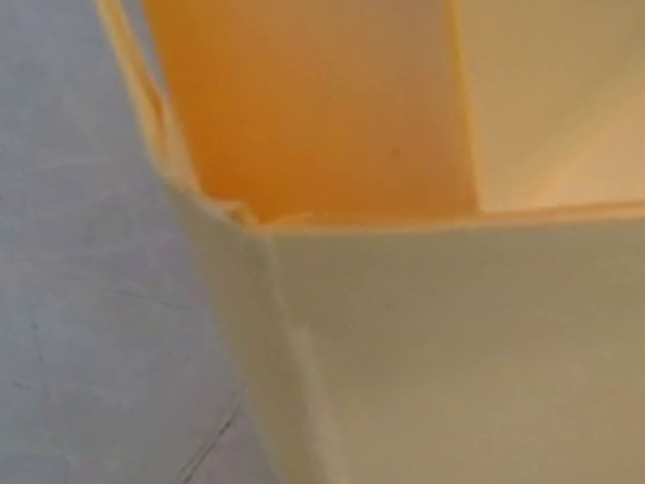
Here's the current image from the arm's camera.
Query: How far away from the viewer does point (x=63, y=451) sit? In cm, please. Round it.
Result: 15 centimetres
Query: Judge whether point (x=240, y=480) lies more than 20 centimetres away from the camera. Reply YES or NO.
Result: NO
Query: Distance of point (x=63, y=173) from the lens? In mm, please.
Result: 176 millimetres
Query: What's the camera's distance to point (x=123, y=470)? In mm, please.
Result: 154 millimetres
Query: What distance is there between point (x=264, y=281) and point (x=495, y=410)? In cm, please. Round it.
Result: 2 centimetres
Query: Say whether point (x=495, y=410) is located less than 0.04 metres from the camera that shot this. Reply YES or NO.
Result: NO
